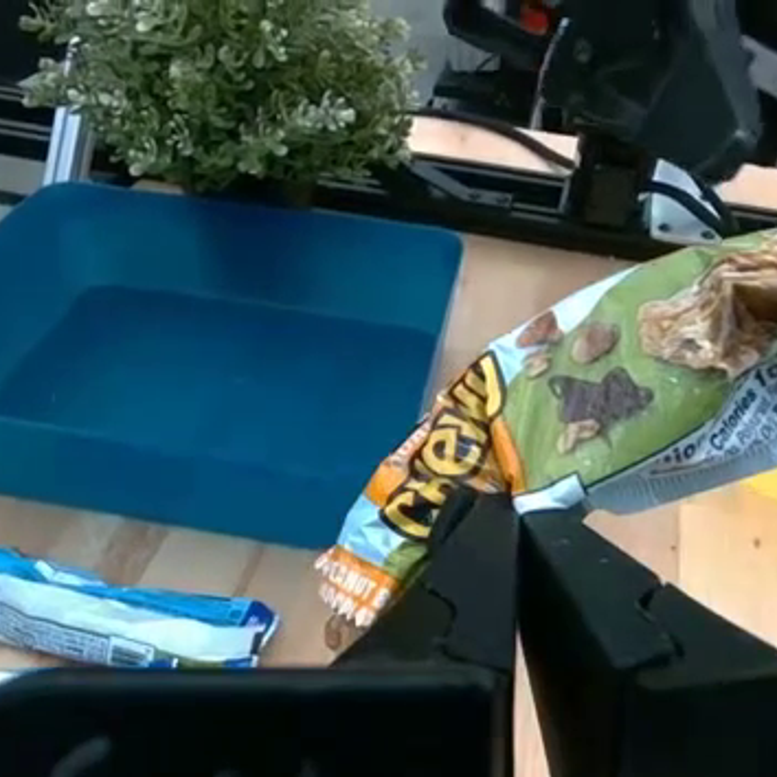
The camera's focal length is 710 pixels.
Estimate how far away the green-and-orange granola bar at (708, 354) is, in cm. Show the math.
Actual size: about 3.6 cm
Edge pixels: (673, 255), (752, 474)
Apparent size = sqrt((752 - 673)^2 + (474 - 255)^2) = 233 px
Depth = focal length * actual size / apparent size = 710 * 3.6 / 233 = 11.0 cm
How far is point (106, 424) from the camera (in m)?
0.376
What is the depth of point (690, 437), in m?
0.103
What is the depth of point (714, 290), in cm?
10.5
